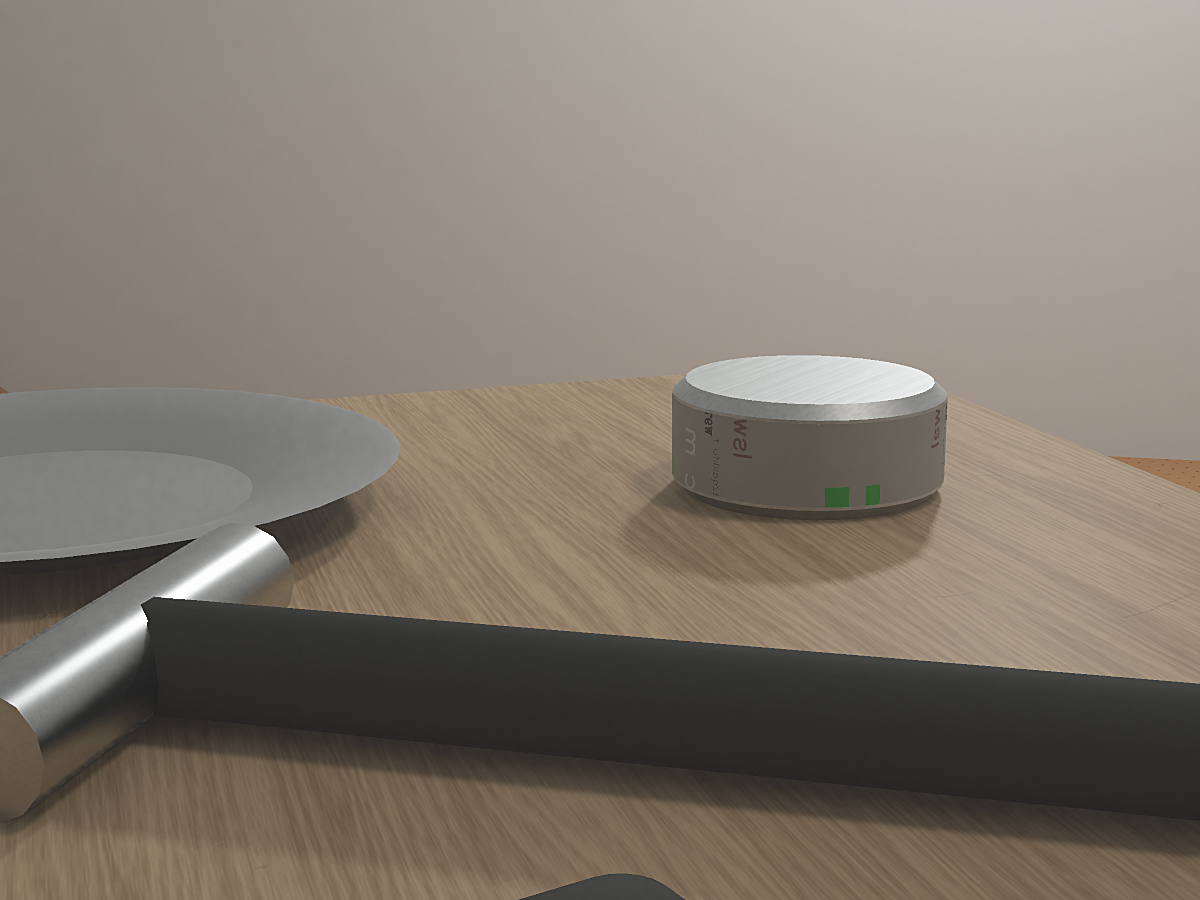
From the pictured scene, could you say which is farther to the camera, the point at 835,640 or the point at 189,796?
the point at 835,640

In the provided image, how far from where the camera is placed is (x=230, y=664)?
354mm

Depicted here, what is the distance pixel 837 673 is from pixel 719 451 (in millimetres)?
197

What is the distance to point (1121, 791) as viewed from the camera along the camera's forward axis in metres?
0.314

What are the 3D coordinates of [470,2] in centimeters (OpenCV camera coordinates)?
(-26.1, -90.2, 353.9)

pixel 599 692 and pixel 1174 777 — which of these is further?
pixel 599 692

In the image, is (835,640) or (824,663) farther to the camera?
(835,640)

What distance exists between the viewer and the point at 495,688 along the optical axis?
0.340 m

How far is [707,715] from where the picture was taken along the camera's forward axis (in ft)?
1.083

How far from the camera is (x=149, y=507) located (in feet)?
1.704

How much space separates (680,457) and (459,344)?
3.199 m

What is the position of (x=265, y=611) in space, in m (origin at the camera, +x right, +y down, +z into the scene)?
(-0.069, 0.033, 0.362)

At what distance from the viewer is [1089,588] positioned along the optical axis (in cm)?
45.5

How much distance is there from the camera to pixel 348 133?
3.662 m

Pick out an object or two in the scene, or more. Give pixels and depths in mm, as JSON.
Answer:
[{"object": "can", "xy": [809, 436], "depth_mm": 508}]

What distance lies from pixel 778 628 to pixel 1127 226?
10.220 ft

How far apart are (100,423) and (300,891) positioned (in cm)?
33.8

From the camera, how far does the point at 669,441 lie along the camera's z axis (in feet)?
2.021
